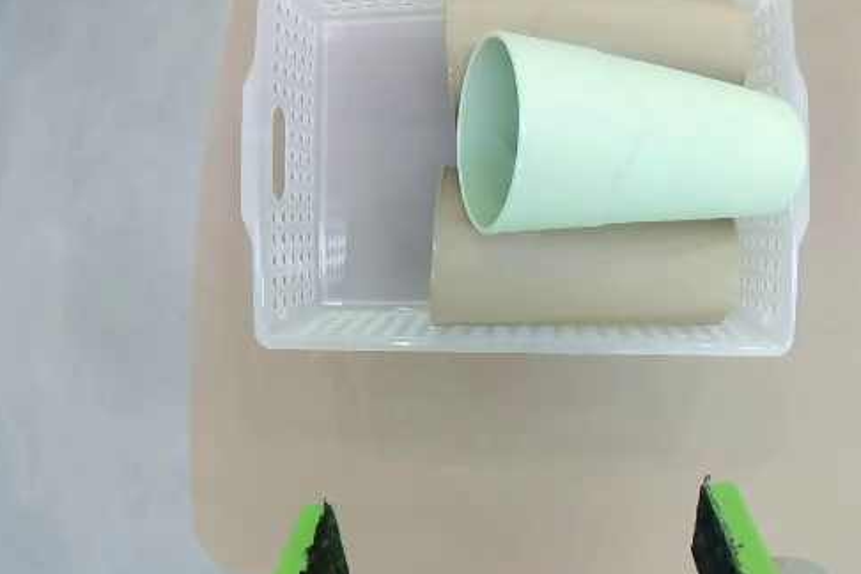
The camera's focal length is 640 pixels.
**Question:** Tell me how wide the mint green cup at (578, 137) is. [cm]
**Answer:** 7.4

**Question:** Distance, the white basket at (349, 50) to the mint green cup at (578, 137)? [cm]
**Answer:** 20.2

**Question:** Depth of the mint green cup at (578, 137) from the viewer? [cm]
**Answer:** 25.4

